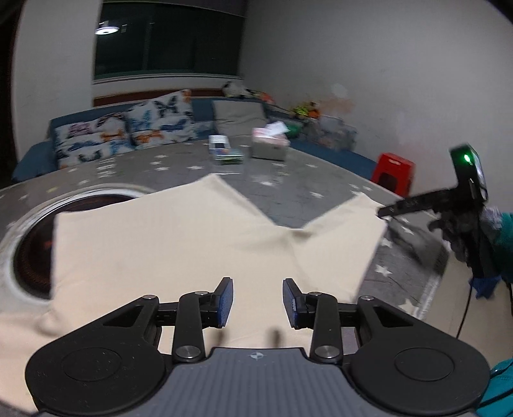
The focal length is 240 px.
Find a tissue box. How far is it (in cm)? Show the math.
Pixel: (268, 147)
Edges: (252, 142), (289, 146)
Size in pixels = sqrt((289 - 252)^2 + (146 - 142)^2) = 37 px
Physical size ≈ 9.0 cm
Distance from the camera = focal length * physical size / size in pixels = 240 * 9.0 / 37 = 58.4 cm
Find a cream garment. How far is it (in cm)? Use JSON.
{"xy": [170, 243], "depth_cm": 25.9}
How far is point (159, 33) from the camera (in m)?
1.944
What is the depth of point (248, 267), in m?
0.238
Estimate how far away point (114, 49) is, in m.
1.716
